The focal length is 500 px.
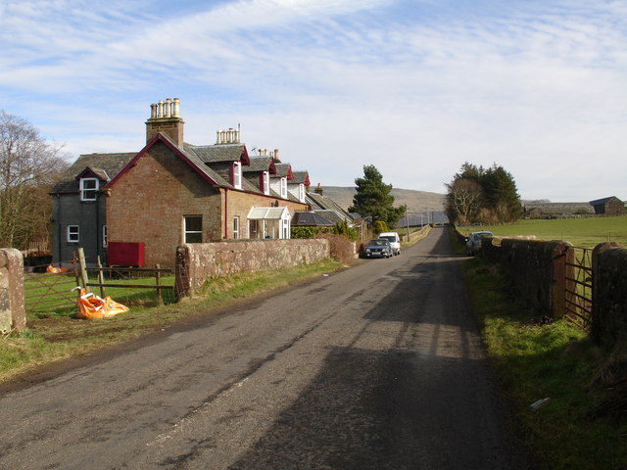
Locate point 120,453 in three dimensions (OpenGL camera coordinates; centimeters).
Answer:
(-173, -196, -449)

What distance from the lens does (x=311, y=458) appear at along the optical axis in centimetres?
434

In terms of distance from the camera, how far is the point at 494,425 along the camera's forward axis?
516 centimetres

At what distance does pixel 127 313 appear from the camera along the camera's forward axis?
43.0 ft

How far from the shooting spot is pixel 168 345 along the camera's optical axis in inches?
355

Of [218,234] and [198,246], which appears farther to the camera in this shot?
[218,234]

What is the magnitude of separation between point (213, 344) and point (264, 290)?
8.10m

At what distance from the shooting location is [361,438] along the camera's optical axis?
189 inches

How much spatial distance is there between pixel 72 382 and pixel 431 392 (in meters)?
4.75

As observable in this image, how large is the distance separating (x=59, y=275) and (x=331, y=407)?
1016 inches

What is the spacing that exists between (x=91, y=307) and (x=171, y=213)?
15156 mm

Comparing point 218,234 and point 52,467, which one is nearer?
point 52,467

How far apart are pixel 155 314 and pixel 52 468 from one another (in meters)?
8.23

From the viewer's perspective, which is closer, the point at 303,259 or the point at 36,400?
the point at 36,400

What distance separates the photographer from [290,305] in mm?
13828

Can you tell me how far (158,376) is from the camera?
697 cm

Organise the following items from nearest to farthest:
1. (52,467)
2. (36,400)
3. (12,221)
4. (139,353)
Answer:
(52,467) → (36,400) → (139,353) → (12,221)

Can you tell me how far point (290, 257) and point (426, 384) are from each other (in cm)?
1800

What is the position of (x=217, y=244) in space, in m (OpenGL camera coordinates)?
(-3.19, -0.31, -16.61)

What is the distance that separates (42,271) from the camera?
36.1 metres

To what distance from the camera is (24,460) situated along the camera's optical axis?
4371 mm

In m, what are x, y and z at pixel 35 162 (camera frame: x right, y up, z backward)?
(-23.74, 6.24, -42.94)

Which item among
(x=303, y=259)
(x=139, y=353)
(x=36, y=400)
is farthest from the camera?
(x=303, y=259)
